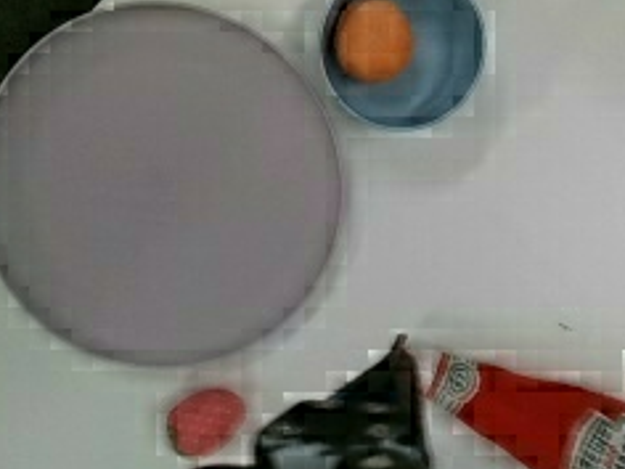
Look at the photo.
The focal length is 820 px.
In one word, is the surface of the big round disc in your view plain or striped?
Plain
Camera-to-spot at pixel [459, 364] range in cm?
56.8 centimeters.
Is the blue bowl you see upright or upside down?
Upright
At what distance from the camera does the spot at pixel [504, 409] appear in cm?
56.4 centimeters.
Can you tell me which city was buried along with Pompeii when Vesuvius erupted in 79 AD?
Herculaneum
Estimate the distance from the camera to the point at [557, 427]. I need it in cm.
55.6 centimeters.
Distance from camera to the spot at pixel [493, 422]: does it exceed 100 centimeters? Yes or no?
No.
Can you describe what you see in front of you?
I'm looking down at a pale surface with a large round greyish disc and a blue bowl that has an orange ball-shaped item in it. Near the bottom there is a small reddish strawberry-like object, something dark and shiny, and a red package with printed labels.
